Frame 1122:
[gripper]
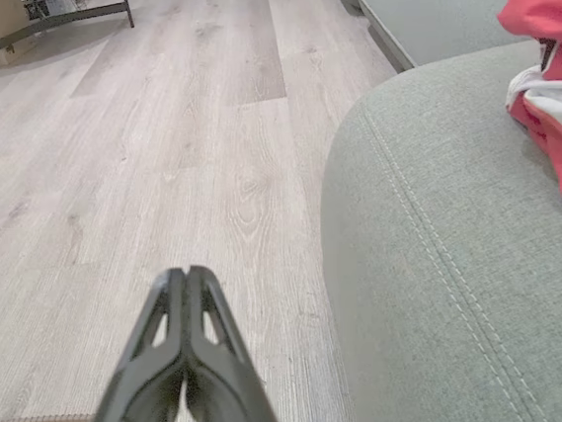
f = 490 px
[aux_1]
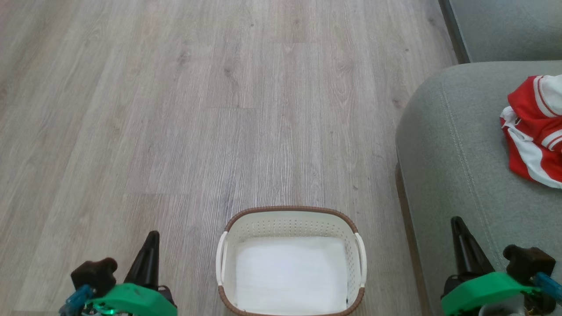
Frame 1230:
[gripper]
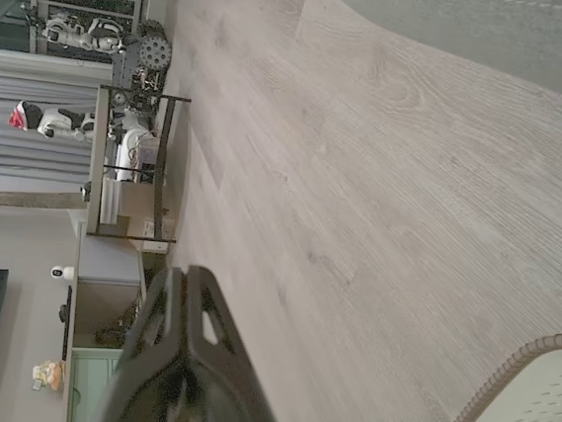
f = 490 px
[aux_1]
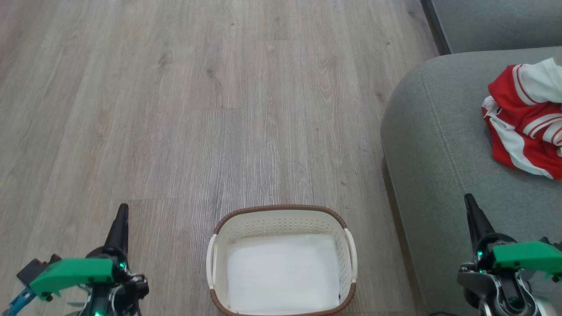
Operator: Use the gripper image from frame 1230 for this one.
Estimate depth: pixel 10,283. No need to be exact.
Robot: 2.54 metres
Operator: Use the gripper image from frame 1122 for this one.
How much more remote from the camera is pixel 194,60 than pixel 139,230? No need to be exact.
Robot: 0.78 metres
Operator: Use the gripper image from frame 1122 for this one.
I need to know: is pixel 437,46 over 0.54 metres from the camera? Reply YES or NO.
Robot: YES
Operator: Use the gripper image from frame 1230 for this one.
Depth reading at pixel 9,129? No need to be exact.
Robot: 3.45 metres
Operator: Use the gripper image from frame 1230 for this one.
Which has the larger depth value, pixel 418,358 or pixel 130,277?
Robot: pixel 130,277
